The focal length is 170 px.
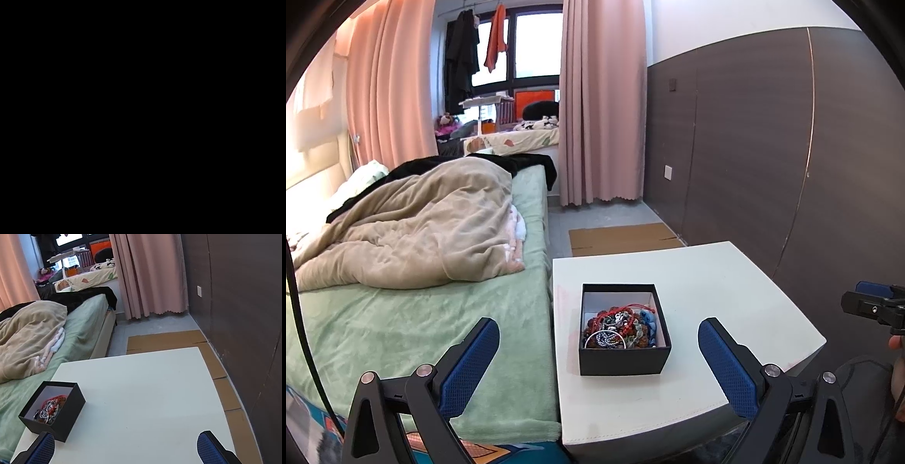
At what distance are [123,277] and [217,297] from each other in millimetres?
985

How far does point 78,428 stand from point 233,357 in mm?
939

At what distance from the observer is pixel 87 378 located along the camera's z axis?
448mm

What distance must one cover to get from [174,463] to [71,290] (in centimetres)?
174.7

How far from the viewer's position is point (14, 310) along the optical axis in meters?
0.837

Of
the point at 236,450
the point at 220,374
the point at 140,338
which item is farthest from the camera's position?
the point at 140,338

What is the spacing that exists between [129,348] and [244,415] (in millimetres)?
1033

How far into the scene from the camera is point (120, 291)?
1.732 m

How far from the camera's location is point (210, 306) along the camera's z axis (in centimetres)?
122.8

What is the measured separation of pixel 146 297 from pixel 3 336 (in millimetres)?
1415

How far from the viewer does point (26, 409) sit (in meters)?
0.297

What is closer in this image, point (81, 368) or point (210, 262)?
point (81, 368)

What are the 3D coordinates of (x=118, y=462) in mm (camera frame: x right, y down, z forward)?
(-34, 184, 232)

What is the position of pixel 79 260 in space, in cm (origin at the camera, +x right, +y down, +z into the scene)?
(-87.2, -139.0, 225.1)

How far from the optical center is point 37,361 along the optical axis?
0.524 meters

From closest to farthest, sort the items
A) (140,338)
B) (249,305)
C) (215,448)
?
1. (215,448)
2. (249,305)
3. (140,338)

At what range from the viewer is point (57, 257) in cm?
168.8

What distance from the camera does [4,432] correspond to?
0.301 metres

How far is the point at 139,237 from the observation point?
1464 mm

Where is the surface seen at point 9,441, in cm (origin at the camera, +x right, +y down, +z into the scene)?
(-32.5, 20.9, 28.0)

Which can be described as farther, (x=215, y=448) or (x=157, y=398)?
(x=157, y=398)

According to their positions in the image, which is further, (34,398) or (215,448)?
(34,398)

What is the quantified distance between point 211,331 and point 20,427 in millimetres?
1334
